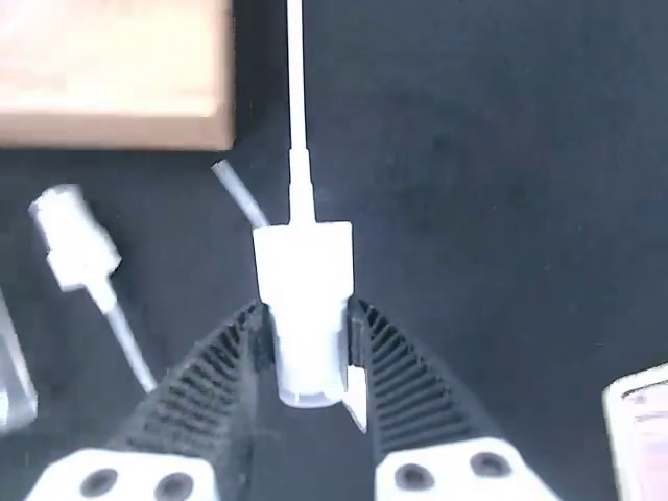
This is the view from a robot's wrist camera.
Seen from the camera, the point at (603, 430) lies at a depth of 24.3 centimetres.
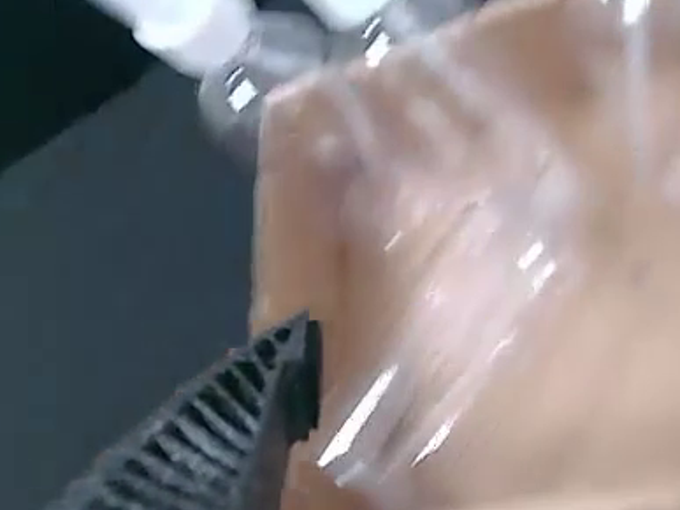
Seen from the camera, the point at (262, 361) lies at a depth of 12.0 centimetres.
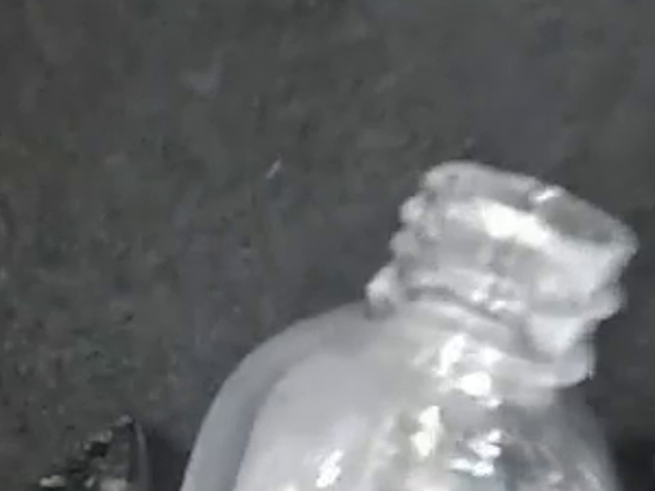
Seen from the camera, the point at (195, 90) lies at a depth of 10.4 centimetres.
